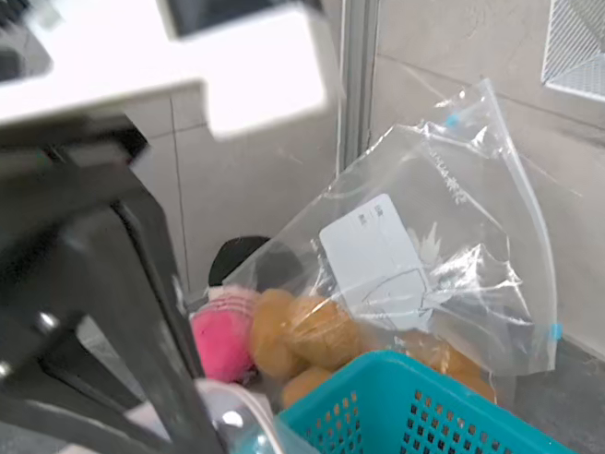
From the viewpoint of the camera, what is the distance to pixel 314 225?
59.5cm

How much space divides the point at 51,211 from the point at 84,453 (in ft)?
0.23

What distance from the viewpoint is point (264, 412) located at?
0.18m

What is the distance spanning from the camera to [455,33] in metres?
0.76

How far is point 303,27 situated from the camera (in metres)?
0.14

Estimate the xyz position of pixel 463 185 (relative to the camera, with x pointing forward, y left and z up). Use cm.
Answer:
(56.7, -14.9, 3.5)

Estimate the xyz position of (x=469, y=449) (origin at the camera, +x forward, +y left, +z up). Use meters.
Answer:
(0.466, -0.131, -0.163)

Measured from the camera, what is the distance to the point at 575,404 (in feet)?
2.00

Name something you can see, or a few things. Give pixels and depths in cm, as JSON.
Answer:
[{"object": "pink plush", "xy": [226, 340], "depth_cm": 61.2}]

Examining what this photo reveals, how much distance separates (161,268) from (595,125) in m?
0.59

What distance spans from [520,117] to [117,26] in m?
0.65

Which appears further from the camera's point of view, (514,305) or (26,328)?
(514,305)

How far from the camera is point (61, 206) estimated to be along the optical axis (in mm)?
160

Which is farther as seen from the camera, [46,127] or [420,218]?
[420,218]

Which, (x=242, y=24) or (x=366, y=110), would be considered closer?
(x=242, y=24)

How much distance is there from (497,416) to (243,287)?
0.29 metres

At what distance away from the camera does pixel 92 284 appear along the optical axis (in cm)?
16.2

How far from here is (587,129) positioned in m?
0.65
